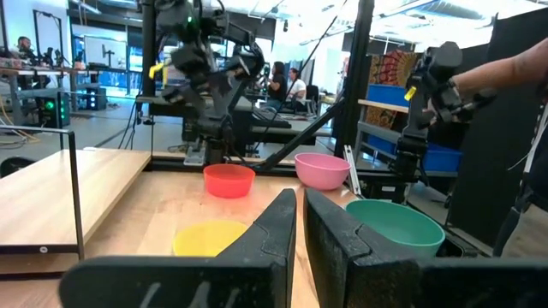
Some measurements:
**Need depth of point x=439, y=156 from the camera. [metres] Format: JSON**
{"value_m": 1.878}

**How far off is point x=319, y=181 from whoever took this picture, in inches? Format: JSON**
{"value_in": 26.2}

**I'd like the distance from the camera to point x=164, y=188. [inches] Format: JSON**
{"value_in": 24.2}

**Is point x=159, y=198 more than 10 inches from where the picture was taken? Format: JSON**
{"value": true}

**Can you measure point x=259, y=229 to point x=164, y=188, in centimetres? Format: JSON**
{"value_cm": 59.7}

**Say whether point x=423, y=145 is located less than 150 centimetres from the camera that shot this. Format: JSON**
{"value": true}

